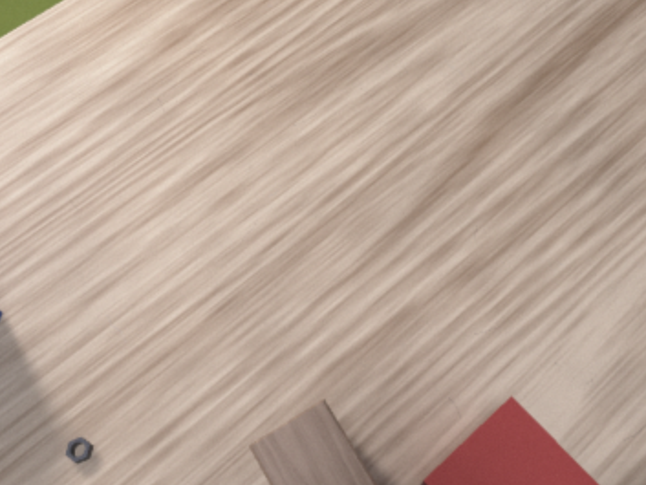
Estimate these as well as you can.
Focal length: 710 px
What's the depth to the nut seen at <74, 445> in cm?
32.1 cm
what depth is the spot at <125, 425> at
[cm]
32.7 cm
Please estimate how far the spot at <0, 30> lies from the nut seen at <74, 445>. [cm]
112.4 cm
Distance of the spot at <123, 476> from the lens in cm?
31.7 cm
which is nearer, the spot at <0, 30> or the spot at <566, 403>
The spot at <566, 403>
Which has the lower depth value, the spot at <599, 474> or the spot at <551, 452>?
The spot at <551, 452>
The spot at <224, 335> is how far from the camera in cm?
34.2 cm
